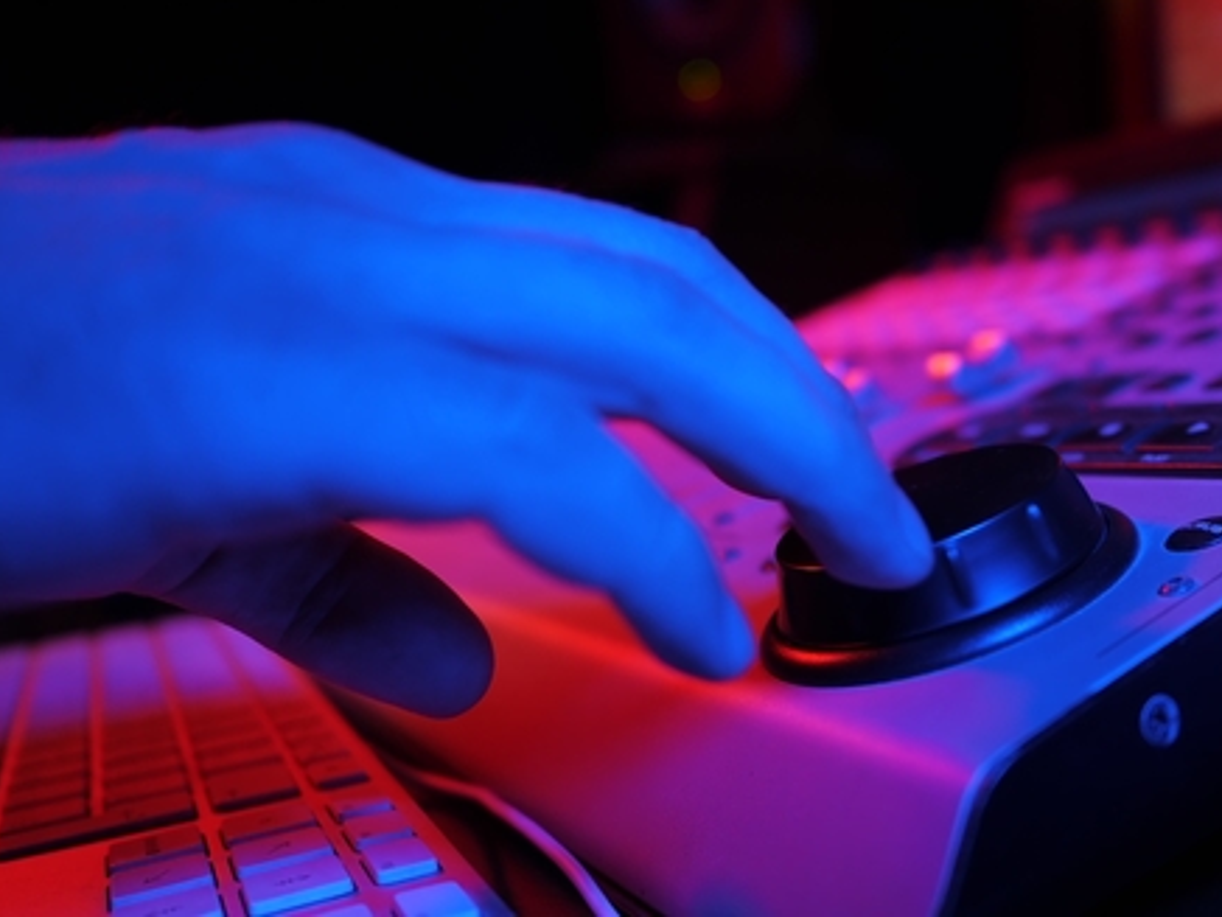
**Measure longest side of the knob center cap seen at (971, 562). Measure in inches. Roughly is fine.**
Estimated 2 inches.

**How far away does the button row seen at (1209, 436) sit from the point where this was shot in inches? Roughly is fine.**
15 inches or so.

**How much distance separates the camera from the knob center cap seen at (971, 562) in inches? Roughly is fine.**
Close to 13 inches.

